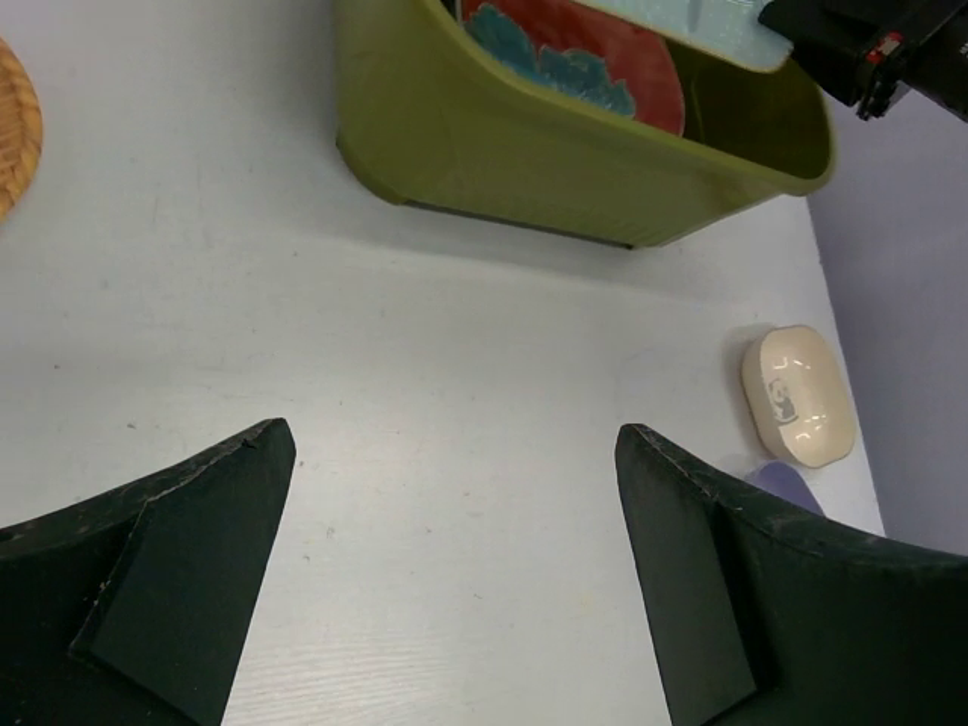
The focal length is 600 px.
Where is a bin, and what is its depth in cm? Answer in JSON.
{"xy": [445, 129], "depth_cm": 34.0}
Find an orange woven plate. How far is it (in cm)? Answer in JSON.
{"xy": [24, 147], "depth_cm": 30.4}
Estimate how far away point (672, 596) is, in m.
0.107
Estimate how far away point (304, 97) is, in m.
0.423
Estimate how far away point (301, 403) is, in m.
0.368
